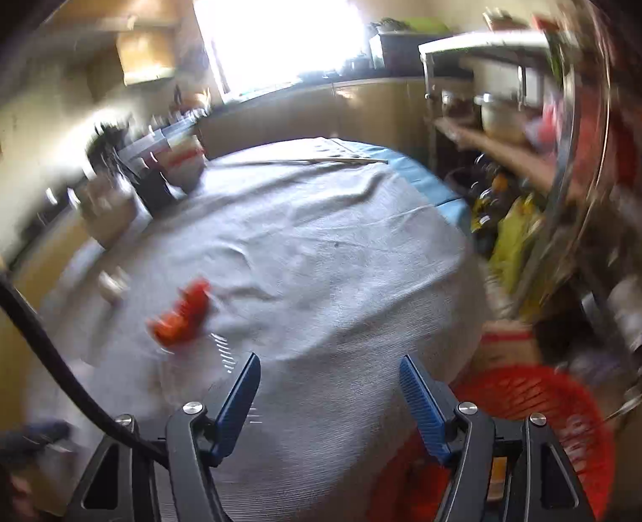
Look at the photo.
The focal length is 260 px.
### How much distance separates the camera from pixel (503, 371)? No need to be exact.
The depth is 18 centimetres.

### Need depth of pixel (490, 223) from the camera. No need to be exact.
About 64 centimetres from the camera.

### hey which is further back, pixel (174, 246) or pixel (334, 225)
Pixel (174, 246) is further away.

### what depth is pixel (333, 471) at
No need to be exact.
I'd estimate 11 centimetres.

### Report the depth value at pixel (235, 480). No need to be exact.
Approximately 11 centimetres.

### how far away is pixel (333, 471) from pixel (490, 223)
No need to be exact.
About 76 centimetres, straight-line.

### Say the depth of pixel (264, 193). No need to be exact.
The depth is 41 centimetres.

